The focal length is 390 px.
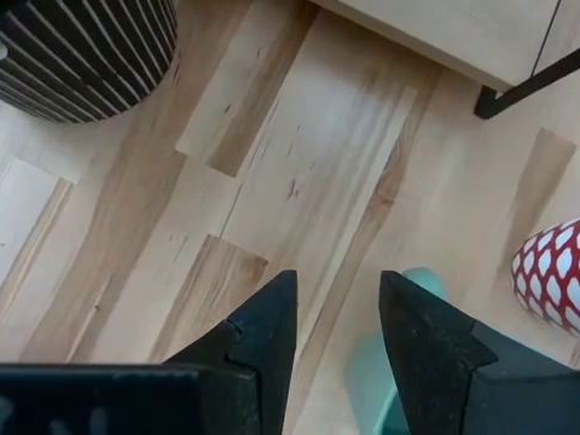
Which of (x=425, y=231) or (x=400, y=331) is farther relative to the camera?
(x=425, y=231)

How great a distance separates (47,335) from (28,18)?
182 millimetres

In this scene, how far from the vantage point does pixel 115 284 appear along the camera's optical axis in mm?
251

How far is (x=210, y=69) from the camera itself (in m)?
0.267

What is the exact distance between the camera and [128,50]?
0.693ft

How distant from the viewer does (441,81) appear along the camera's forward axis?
0.276 meters

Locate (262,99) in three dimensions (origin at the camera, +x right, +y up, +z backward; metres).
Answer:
(-0.018, 0.080, -0.268)

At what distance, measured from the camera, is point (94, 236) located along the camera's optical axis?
0.830ft

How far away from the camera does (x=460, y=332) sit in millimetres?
67

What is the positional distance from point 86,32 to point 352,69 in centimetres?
16.6

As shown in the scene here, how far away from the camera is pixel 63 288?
0.817ft

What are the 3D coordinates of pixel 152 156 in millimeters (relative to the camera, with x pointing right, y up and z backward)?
(-89, 40, -260)

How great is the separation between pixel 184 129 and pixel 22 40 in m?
0.109

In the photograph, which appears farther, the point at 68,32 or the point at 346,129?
the point at 346,129

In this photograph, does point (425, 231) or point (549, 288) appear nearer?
point (549, 288)

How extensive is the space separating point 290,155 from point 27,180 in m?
0.168

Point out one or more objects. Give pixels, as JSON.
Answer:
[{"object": "teal mug", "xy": [369, 384]}]

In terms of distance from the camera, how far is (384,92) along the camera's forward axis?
273 mm
